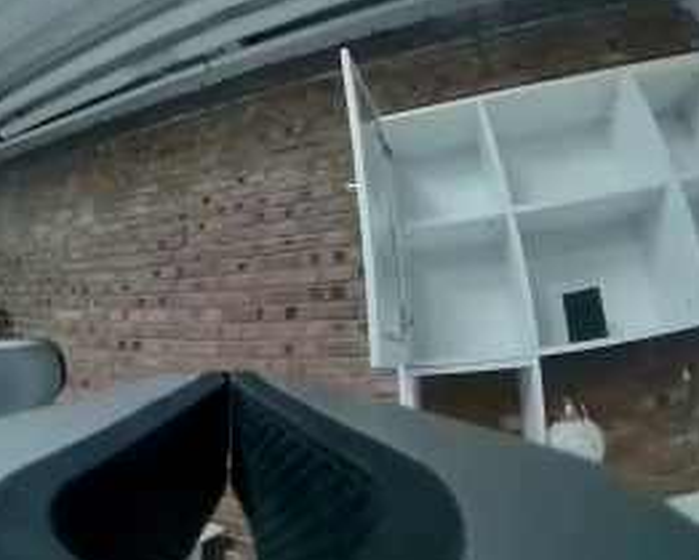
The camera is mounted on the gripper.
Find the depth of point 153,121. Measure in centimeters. 170 centimeters.
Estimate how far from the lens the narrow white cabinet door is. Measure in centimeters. 77 centimeters.
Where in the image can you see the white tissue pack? No white tissue pack visible.
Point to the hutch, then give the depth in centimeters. 574,217, 101 centimeters
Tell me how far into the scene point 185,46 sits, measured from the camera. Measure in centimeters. 136 centimeters.
